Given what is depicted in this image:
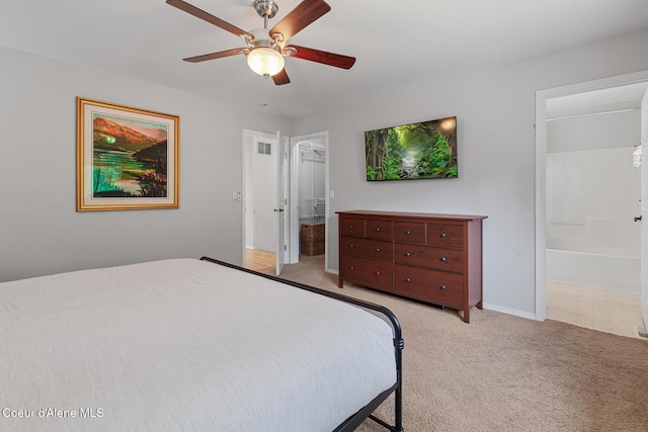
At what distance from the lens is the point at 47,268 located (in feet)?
9.34

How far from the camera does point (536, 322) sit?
9.31 ft

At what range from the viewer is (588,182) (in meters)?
4.33

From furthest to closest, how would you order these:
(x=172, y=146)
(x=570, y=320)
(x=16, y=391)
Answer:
(x=172, y=146) > (x=570, y=320) > (x=16, y=391)

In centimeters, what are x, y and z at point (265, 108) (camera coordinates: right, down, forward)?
(-86, -158, 446)

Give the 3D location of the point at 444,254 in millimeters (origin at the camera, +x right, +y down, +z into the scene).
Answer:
(1169, 372, 2932)

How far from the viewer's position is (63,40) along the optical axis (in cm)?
252

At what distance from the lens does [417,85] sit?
140 inches

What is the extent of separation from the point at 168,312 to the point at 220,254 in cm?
293

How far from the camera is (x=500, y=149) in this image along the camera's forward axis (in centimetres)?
306

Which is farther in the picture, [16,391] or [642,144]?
[642,144]

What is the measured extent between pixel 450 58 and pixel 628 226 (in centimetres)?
345

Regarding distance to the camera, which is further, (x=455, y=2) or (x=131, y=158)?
(x=131, y=158)

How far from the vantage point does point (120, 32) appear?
2406mm

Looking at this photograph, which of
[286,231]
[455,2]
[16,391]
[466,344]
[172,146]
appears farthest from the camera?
[286,231]

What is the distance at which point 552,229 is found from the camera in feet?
15.1

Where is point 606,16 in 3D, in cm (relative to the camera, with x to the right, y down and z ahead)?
(204, -144, 219)

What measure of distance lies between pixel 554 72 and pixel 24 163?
191 inches

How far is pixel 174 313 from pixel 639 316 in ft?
13.5

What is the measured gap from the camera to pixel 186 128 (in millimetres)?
3785

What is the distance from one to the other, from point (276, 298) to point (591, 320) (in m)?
3.19

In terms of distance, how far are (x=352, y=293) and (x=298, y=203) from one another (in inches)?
95.5

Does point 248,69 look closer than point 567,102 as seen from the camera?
Yes
